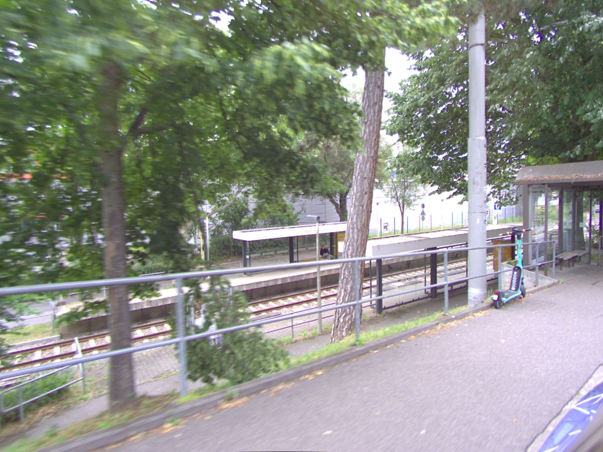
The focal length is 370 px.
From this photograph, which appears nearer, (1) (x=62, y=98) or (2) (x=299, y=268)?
(1) (x=62, y=98)

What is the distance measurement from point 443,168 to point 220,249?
23953mm

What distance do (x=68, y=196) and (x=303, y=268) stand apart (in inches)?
853

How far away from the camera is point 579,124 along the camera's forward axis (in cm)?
1230

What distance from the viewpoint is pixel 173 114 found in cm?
325

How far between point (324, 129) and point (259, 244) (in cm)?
3298

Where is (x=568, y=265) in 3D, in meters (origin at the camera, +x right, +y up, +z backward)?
(7.66, -1.09, -11.17)

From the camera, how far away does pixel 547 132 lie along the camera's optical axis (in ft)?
42.9

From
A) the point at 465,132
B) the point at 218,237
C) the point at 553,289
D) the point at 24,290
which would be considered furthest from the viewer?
the point at 218,237

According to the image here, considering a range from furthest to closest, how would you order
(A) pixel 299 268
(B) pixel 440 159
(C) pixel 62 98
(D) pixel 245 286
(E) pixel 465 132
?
1. (A) pixel 299 268
2. (D) pixel 245 286
3. (B) pixel 440 159
4. (E) pixel 465 132
5. (C) pixel 62 98

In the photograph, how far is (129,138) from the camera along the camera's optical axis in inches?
130

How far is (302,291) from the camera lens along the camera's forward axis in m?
22.6

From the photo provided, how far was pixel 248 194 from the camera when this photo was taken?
4944mm

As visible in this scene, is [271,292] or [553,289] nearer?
[553,289]

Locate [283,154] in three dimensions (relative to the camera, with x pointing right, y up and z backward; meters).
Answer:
(-0.19, 0.74, -3.97)

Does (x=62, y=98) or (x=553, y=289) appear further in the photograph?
(x=553, y=289)

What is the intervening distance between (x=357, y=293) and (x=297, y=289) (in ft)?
13.2

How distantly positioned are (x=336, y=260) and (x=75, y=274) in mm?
2798

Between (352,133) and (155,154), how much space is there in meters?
1.83

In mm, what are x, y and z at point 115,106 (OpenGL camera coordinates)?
(-1614, 998, -3170)

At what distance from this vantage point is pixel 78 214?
3.52 m

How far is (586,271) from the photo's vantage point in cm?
1045

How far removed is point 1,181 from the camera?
3.30m
